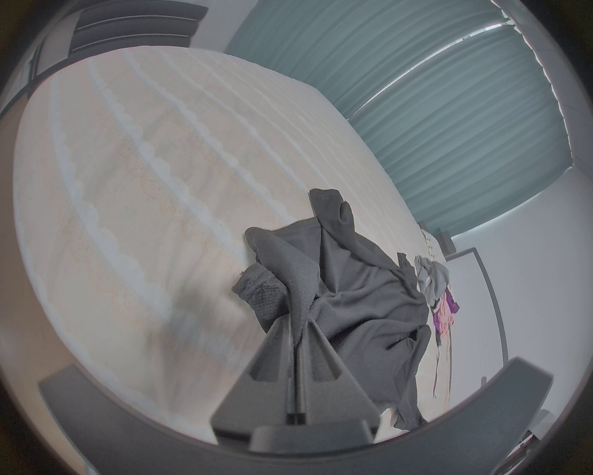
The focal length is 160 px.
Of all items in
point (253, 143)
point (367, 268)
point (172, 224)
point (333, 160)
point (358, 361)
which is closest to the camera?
point (172, 224)

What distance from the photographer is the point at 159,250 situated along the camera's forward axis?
0.319ft

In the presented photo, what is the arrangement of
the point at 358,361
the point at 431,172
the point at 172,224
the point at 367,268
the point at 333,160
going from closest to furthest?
the point at 172,224 < the point at 358,361 < the point at 367,268 < the point at 333,160 < the point at 431,172

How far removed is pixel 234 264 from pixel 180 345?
77 millimetres

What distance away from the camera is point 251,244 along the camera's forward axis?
148mm

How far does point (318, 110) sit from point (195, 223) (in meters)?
0.688

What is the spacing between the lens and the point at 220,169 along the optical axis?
160mm

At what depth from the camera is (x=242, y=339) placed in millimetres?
112

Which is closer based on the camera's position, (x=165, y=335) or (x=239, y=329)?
(x=165, y=335)

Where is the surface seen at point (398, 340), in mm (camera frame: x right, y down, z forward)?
(202, 202, 247)

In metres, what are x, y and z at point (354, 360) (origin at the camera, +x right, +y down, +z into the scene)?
(0.070, 0.148, 0.157)

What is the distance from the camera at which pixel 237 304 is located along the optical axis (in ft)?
0.398

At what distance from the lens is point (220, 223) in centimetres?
13.9

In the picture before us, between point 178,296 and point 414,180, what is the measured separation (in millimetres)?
1827

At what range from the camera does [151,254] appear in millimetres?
92

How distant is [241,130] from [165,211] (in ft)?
0.551

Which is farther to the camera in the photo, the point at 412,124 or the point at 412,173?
the point at 412,173

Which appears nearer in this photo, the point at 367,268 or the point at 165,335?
the point at 165,335

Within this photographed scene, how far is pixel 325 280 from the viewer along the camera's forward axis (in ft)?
0.589

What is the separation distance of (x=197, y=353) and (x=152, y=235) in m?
0.093

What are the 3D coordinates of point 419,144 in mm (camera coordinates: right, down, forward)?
(1105, -829, 1075)

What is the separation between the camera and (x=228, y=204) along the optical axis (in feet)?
0.498

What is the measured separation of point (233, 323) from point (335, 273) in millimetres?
124
